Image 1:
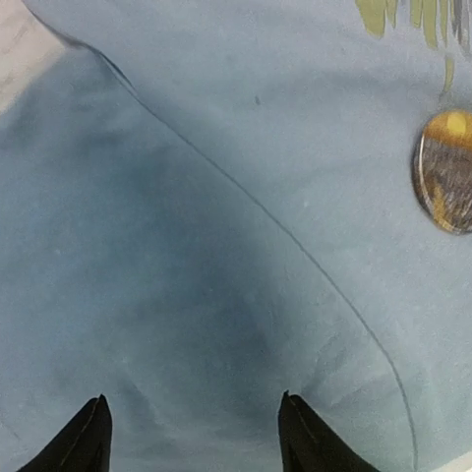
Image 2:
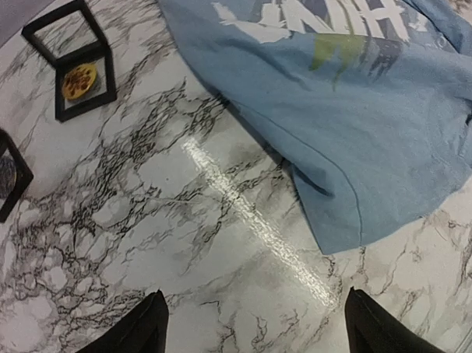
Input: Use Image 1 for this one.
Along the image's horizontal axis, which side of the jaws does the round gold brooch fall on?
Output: right
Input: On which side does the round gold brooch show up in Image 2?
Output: left
